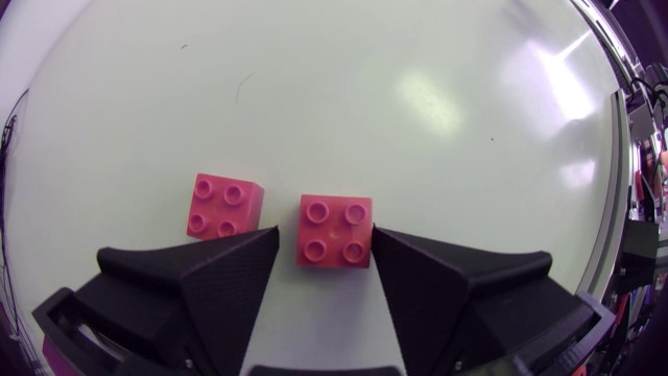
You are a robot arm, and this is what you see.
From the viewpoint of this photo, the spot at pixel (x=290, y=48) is 0.145 m away.
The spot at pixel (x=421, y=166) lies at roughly 0.124 m from the camera.
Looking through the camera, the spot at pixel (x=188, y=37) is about 0.152 m away.
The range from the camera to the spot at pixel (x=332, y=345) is 0.101 m.
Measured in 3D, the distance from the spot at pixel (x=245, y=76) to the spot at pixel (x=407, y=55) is 0.110 m.
